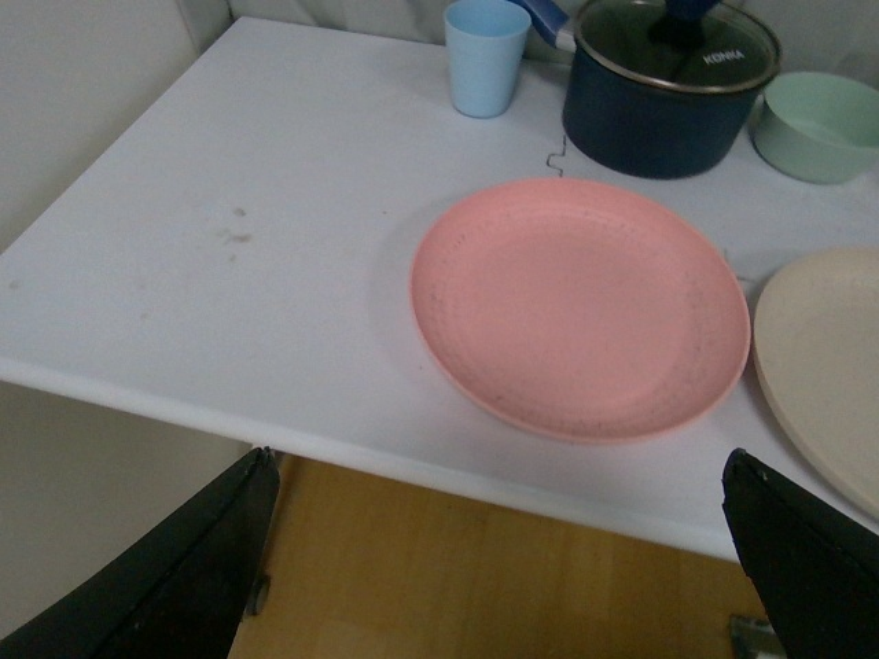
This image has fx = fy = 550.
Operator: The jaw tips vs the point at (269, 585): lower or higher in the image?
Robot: In the image, the jaw tips appear higher than the point at (269, 585).
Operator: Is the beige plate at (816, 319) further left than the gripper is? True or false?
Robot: false
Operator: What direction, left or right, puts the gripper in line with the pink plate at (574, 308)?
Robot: The side of the gripper that the pink plate at (574, 308) is on is the right.
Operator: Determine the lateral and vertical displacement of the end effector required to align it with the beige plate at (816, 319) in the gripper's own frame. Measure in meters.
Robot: To line the gripper up with the beige plate at (816, 319) in its own frame, it should move 0.257 m to the right and 0.111 m down.
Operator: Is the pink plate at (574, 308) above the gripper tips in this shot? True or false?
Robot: True.
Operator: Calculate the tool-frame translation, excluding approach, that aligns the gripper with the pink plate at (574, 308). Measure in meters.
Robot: The sideways and vertical offset from the gripper's axis to the pink plate at (574, 308) is 0.089 m to the right and 0.110 m down.
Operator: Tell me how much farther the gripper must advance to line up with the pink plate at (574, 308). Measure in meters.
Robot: The fingertips would draw level with the pink plate at (574, 308) after a forward move of 0.275 m.
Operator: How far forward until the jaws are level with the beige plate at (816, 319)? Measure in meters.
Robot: The forward distance from the fingertips along the approach axis to the beige plate at (816, 319) is 0.260 m.
